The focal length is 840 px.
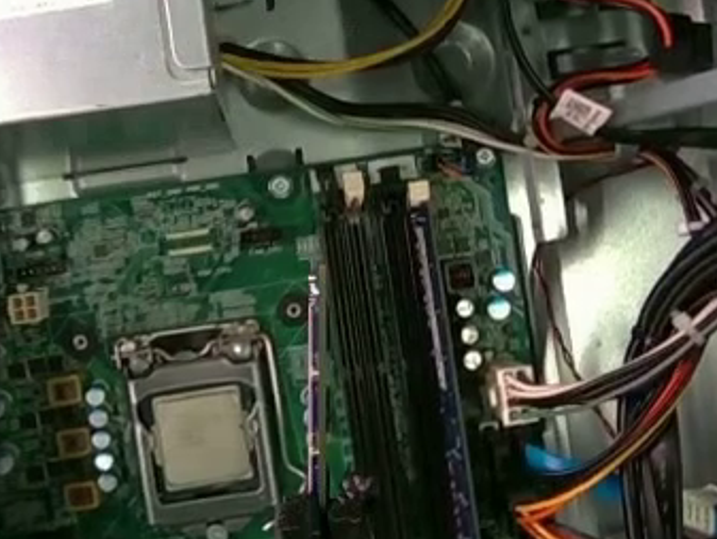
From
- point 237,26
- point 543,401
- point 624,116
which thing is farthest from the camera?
point 237,26

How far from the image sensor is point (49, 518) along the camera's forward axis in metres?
0.29

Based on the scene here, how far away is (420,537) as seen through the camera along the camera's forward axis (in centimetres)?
30.2

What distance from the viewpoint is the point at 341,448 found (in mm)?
301

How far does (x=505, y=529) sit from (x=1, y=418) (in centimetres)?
17.8

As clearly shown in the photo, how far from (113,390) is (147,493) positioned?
36 millimetres

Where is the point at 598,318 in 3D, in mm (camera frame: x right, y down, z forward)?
(88, 17, 325)

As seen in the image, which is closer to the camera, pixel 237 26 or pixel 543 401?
pixel 543 401

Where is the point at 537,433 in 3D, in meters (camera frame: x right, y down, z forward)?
(0.060, 0.055, 0.301)

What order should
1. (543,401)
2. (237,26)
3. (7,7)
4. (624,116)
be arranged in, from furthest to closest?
(237,26) > (543,401) > (624,116) > (7,7)

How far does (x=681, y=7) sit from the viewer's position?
311 millimetres

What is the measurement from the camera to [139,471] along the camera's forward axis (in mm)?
290

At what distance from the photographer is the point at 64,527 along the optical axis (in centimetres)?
29.0

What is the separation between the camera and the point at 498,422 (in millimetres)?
295

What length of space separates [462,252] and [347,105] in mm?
65

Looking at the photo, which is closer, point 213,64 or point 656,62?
point 213,64

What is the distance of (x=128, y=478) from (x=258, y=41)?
0.526 ft

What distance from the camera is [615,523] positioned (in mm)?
301

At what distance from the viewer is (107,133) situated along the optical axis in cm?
18.9

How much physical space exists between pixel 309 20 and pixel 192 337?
12.1 centimetres

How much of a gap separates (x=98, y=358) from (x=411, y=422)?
0.362ft

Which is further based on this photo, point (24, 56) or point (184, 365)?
point (184, 365)

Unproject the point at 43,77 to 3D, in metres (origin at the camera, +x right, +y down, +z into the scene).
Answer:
(-0.057, -0.035, 0.146)
